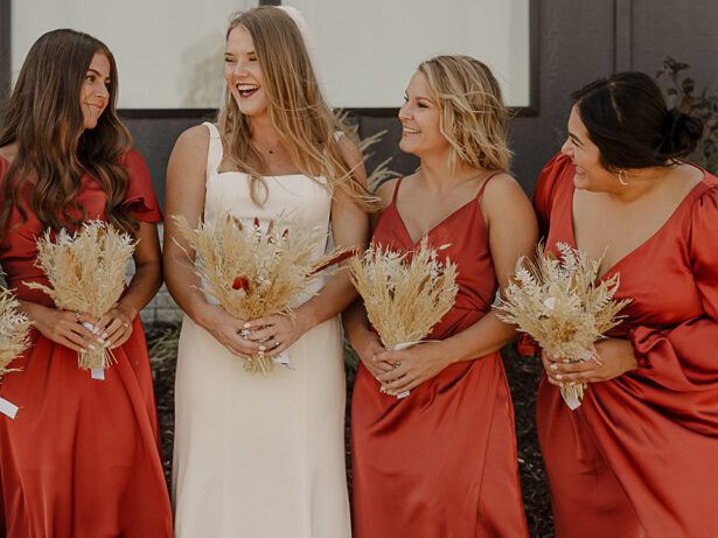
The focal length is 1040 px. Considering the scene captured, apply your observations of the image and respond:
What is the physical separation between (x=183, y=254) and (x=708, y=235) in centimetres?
172

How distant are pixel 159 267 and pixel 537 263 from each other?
4.29 feet

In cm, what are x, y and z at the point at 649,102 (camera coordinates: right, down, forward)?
(86, -50, 316)

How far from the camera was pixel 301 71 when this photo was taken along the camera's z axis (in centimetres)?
362

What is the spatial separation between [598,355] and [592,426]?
0.97 feet

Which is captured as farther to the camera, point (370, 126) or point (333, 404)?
point (370, 126)

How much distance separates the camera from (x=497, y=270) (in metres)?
3.48

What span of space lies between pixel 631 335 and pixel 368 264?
82 cm

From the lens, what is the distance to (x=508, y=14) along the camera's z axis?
742cm

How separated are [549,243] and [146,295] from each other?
4.49ft

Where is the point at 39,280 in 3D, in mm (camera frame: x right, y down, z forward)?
(-1060, 40, 3383)

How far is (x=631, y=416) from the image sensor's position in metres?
3.22

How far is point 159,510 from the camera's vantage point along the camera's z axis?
347cm

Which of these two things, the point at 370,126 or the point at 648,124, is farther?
the point at 370,126

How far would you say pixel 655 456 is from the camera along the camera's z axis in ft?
10.4

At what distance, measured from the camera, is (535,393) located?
6.16 m

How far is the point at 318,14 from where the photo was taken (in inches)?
291

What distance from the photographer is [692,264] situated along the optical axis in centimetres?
318

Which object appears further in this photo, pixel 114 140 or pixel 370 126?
pixel 370 126

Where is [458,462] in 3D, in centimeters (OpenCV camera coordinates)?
(31, 62, 339)

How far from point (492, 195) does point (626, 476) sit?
0.97 metres
